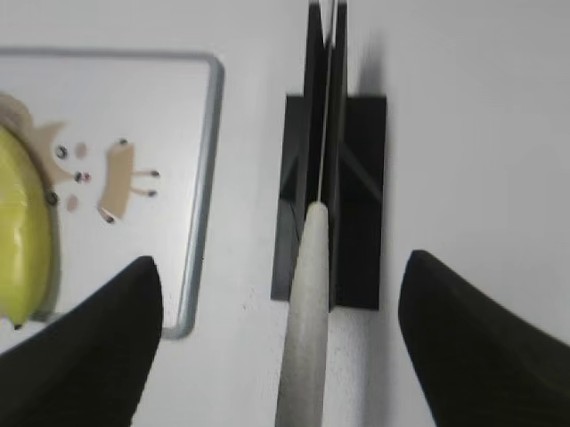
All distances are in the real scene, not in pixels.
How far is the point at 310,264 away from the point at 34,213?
24.4cm

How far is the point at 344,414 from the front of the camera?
303mm

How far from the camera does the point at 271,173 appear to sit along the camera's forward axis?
33.9 centimetres

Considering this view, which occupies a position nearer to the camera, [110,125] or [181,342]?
[181,342]

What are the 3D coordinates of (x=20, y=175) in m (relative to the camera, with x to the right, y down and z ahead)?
(-0.199, -0.016, 0.329)

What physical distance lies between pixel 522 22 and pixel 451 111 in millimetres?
87

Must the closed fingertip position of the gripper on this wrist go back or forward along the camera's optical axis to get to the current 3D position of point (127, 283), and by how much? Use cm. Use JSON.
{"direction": "back", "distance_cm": 2.2}

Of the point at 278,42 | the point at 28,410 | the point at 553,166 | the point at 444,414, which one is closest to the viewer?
the point at 28,410

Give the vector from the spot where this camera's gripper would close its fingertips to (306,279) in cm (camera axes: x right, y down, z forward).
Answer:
(1.0, 1.0, 6.5)

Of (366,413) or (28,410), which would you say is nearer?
(28,410)

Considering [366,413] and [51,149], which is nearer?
[366,413]

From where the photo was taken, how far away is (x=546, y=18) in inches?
13.03

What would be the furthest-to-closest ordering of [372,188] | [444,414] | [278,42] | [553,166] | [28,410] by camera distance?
[278,42] → [553,166] → [372,188] → [444,414] → [28,410]

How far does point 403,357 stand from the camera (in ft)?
1.000

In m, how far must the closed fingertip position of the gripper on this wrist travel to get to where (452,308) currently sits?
0.047

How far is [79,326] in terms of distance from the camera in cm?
8.3

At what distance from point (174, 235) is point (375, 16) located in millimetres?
234

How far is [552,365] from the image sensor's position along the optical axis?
6.9cm

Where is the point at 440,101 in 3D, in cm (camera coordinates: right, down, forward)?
(11.6, -7.2, 33.1)

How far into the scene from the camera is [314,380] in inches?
6.95

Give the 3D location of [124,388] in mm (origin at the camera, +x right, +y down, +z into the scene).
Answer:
(-35, 42, 96)

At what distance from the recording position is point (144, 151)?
0.349m

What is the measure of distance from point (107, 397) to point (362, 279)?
0.803 ft

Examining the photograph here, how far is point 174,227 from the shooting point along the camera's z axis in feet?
1.104

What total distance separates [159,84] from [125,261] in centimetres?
14.4

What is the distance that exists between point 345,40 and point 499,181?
170mm

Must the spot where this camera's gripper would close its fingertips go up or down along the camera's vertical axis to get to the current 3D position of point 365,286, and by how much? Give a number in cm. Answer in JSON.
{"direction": "down", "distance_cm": 3.8}
